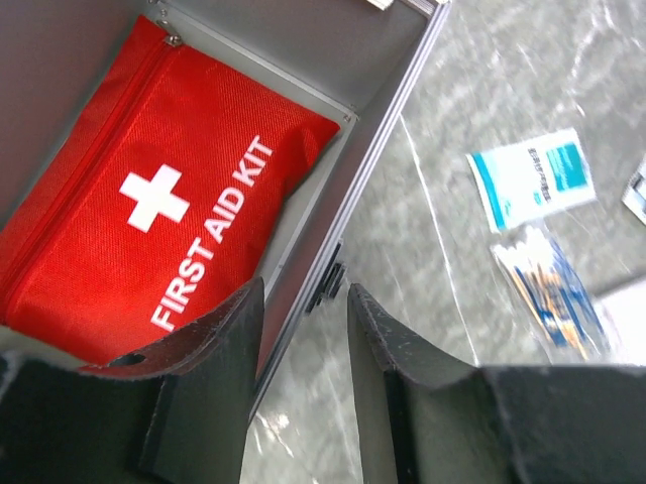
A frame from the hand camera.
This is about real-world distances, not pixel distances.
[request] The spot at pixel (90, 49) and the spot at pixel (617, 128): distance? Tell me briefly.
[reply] Around 385 millimetres.
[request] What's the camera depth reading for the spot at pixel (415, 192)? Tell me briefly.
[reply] 280 millimetres or so.
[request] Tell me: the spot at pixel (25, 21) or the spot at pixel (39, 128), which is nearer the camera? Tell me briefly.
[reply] That's the spot at pixel (25, 21).
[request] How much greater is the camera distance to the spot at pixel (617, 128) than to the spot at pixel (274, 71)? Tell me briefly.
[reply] My estimate is 78 millimetres.
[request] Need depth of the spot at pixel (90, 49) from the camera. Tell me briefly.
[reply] The spot at pixel (90, 49) sits about 205 millimetres away.
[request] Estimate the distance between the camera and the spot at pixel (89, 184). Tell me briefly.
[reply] The depth is 211 millimetres.
